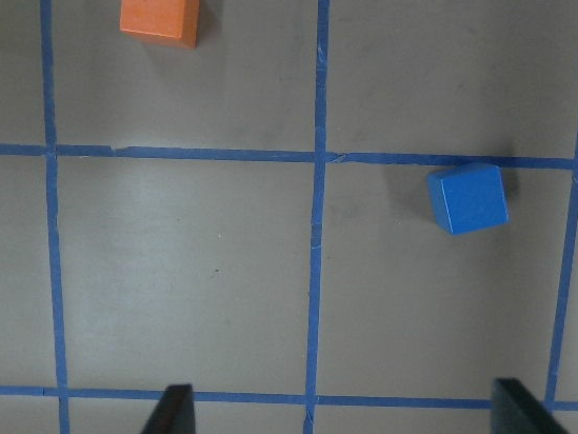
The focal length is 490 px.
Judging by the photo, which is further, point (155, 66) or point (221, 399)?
point (221, 399)

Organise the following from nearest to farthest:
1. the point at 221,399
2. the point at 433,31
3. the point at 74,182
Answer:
the point at 433,31 < the point at 74,182 < the point at 221,399

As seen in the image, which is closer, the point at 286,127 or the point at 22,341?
the point at 286,127

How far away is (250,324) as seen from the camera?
18.74 inches

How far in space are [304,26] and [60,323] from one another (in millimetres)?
362

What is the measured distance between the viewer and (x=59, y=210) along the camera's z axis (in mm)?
462

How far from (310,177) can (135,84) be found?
177mm

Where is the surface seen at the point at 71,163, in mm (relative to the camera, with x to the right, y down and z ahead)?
(-200, -49, 455)

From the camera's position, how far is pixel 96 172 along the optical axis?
0.46 metres

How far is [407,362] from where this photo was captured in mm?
478

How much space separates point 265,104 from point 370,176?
0.12 metres

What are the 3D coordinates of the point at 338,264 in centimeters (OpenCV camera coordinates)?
(4.7, 4.5, 46.3)

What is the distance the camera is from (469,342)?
1.551 ft

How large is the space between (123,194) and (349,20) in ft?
0.84

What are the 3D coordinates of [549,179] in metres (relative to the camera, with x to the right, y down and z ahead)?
(0.239, -0.034, 0.444)

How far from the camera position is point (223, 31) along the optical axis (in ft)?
1.41

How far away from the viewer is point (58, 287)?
0.47 metres

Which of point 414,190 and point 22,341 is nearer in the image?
point 414,190

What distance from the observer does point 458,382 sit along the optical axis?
48.0cm

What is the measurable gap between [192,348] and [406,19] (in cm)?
36.4

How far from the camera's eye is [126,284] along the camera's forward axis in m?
0.47

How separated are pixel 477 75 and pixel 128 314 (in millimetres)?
393

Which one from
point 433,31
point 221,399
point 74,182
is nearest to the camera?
point 433,31
